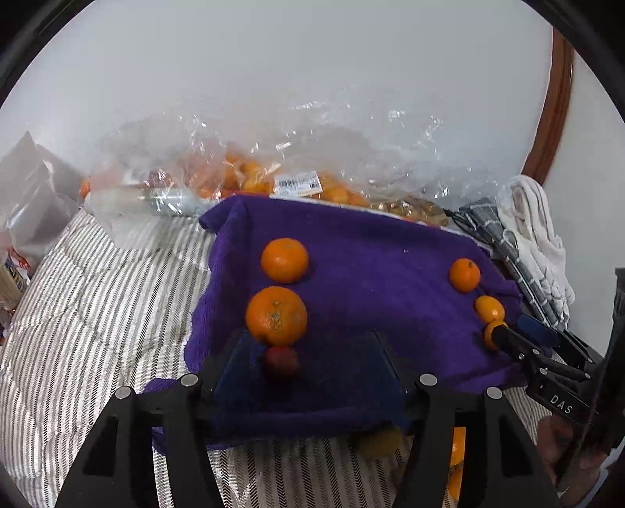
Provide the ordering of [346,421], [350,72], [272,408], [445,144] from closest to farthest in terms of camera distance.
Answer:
[346,421], [272,408], [350,72], [445,144]

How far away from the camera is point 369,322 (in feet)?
0.625

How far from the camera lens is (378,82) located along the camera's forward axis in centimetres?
28.4

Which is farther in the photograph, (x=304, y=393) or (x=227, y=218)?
(x=227, y=218)

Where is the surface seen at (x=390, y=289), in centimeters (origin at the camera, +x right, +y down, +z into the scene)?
(7.9, 1.8, 22.5)

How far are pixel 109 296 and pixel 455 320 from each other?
32.9cm

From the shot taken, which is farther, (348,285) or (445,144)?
(445,144)

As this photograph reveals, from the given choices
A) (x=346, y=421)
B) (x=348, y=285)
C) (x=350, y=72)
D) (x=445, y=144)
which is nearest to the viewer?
(x=346, y=421)

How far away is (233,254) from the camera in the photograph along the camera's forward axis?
0.575ft

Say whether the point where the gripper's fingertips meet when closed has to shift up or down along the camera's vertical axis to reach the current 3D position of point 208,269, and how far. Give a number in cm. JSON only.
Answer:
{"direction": "up", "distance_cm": 3.6}

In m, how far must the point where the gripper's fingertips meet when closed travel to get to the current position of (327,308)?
0.063

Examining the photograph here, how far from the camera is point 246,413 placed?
9.4 cm

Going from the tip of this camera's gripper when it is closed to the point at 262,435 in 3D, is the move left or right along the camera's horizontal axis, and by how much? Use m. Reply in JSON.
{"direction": "left", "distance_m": 0.021}

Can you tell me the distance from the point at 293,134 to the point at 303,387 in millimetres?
305

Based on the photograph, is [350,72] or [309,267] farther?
[350,72]

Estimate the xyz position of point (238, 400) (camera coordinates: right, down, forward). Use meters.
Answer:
(-0.031, 0.056, 0.091)

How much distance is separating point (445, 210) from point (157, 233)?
1.482 feet

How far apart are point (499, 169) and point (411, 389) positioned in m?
0.556

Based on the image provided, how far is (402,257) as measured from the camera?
270 millimetres

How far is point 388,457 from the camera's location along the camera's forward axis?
116 millimetres

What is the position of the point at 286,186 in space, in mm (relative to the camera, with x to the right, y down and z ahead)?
(-29, -108, 290)

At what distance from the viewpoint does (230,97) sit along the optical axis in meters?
0.271

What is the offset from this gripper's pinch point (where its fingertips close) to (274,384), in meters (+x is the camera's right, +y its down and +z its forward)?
(-0.021, 0.035, 0.006)

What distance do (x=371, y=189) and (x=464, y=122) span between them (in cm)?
28.3

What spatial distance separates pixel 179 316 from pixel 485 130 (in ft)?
1.997

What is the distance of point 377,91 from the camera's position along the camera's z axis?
0.963ft

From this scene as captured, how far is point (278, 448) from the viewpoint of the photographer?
0.112 meters
